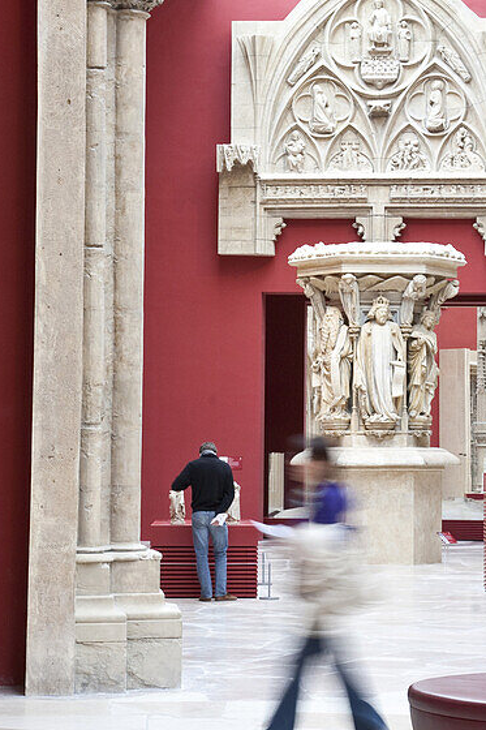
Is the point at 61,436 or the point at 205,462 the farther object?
the point at 205,462

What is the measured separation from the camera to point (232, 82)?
21.9m

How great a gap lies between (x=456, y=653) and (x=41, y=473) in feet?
9.97

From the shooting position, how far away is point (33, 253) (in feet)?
28.3

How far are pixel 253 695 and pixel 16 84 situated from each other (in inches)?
128

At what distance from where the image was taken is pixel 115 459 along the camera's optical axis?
352 inches

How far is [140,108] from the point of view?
9010 mm

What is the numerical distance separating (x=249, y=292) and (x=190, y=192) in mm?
1496

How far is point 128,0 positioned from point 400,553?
29.6 ft

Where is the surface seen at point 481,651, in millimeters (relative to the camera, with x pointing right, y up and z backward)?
(1399, -1674, -10210)

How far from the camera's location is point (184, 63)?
22.3 metres

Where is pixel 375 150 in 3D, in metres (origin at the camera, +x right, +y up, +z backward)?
(1.68, 2.71, -21.73)

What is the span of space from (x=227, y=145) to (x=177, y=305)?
83.6 inches

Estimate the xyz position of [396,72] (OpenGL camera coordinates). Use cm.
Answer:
(195, 372, -2176)

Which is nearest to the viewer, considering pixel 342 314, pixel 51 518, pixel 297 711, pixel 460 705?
pixel 460 705

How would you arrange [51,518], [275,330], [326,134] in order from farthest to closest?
[275,330] > [326,134] > [51,518]

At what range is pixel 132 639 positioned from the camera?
8778 millimetres

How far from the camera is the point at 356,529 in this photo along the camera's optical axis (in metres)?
6.64

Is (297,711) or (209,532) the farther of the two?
(209,532)

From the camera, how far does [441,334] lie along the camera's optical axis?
31.8 m

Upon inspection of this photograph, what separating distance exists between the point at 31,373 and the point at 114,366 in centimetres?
52

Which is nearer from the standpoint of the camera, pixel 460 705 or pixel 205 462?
pixel 460 705

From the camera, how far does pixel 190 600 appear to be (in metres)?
14.7
